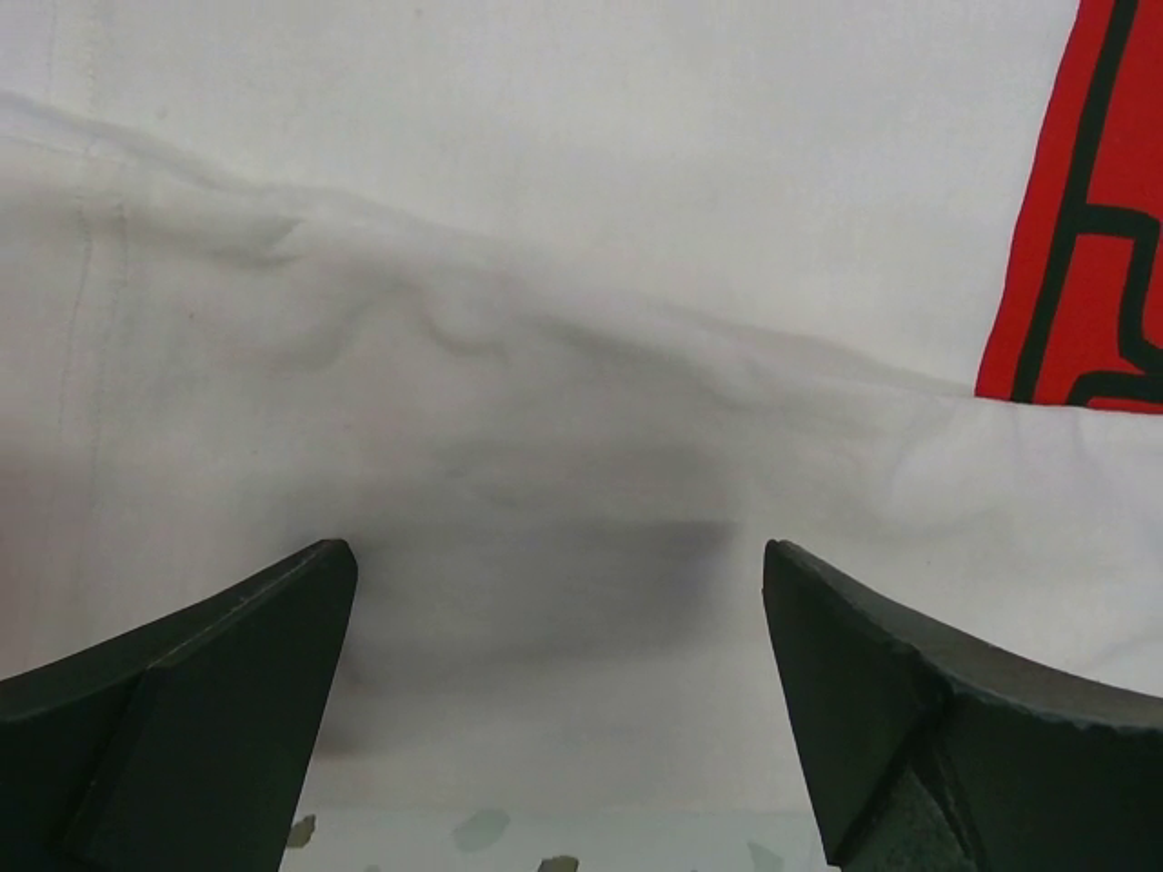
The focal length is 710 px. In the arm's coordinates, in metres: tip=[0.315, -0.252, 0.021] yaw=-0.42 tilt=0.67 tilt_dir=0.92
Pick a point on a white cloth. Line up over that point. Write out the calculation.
White cloth: pixel (644, 309)
Going straight down, the gripper lands at: (547, 542)
Offset right in the picture ≈ 0.021 m
Offset up in the picture ≈ 0.052 m
Picture right, in the arm's axes = (cos(yaw), sin(yaw)) = (cos(-0.42), sin(-0.42)) = (0.913, -0.408)
Picture up, in the arm's axes = (-sin(yaw), cos(yaw)) = (0.408, 0.913)
Move = offset right × picture right + offset up × picture up = 0.021 × (0.913, -0.408) + 0.052 × (0.408, 0.913) = (0.040, 0.039) m
Goal = tip + move = (0.315, -0.252) + (0.040, 0.039) = (0.355, -0.213) m
Distance to move = √(0.040² + 0.039²) = 0.056 m
Lined up before moving (within 0.02 m)? 0.056 ≥ 0.02, so no
